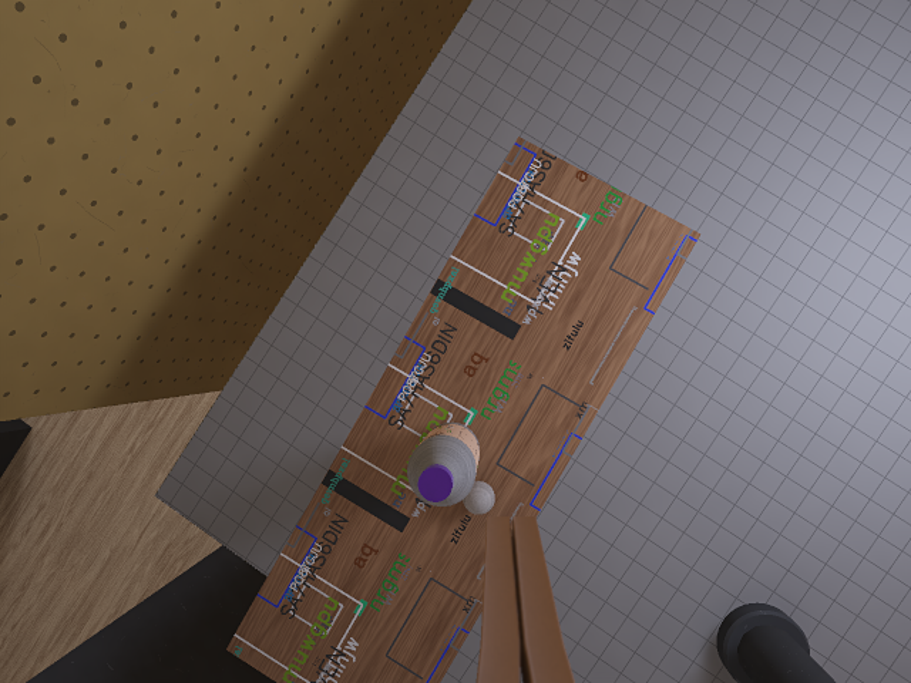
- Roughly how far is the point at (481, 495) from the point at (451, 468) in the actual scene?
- roughly 12 centimetres
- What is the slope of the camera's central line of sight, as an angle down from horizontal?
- roughly 85°
